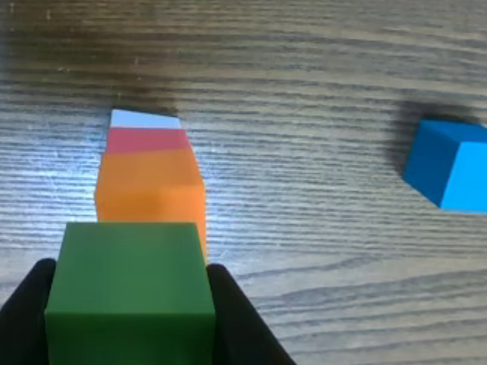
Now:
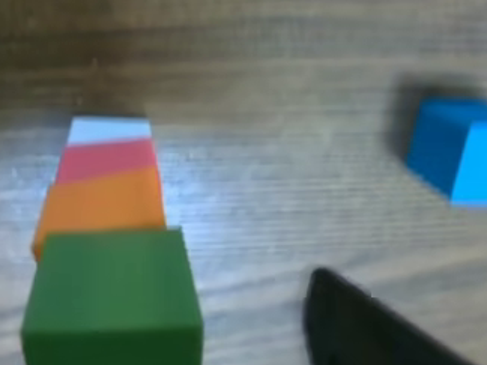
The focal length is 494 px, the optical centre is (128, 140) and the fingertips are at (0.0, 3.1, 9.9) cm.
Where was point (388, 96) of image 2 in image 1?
[391, 114]
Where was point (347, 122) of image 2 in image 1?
[354, 134]
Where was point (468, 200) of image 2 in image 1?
[456, 210]
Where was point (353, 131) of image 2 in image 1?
[358, 143]
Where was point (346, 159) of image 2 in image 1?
[349, 168]
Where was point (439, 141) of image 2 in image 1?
[433, 155]
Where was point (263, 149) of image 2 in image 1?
[277, 151]
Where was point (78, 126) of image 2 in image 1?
[118, 116]
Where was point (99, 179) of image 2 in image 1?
[144, 154]
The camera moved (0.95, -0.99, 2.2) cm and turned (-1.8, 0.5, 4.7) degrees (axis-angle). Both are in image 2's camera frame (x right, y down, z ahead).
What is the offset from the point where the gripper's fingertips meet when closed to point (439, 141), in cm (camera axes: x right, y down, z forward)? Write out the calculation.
Same point in image 1: (433, 155)
Lens distortion: small
With the camera's turn undone = (433, 155) rotated by (1.8, -0.5, -4.7) degrees = (427, 115)
Parallax in y = 115 - 141 = -26 px
Pixels from centre = 115 - 140 = -25 px
Depth = (focal length * move down - pixels from centre * move ahead) / parallax = (494 * (-0.99) - (-25) * 2.2) / (-26) = (-489.06 - (-55)) / (-26) = -434.06 / (-26) = 16.7 cm
Right of the camera = (x - centre x) * depth / focal length = (439 - 128) * 16.7 / 494 = 10.5 cm
Down from the camera = (y - centre y) * depth / focal length = (141 - 140) * 16.7 / 494 = 0.0 cm
Offset = (right, down, depth) - fingertips = (10.5, 0.0, 16.7) - (0.0, 3.1, 9.9) = (10.5, -3.1, 6.8) cm
Between the fingers? no
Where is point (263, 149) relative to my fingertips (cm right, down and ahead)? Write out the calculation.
Same point in image 1: (277, 151)
Lens distortion: small
With the camera's turn undone = (277, 151) rotated by (1.8, -0.5, -4.7) degrees = (272, 123)
Parallax in y = 123 - 149 = -26 px
Pixels from centre = 123 - 140 = -17 px
Depth = (focal length * move down - pixels from centre * move ahead) / parallax = (494 * (-0.99) - (-17) * 2.2) / (-26) = (-489.06 - (-37.4)) / (-26) = -451.66 / (-26) = 17.4 cm
Right of the camera = (x - centre x) * depth / focal length = (263 - 128) * 17.4 / 494 = 4.8 cm
Down from the camera = (y - centre y) * depth / focal length = (149 - 140) * 17.4 / 494 = 0.3 cm
Offset = (right, down, depth) - fingertips = (4.8, 0.3, 17.4) - (0.0, 3.1, 9.9) = (4.8, -2.8, 7.5) cm
Between the fingers? no
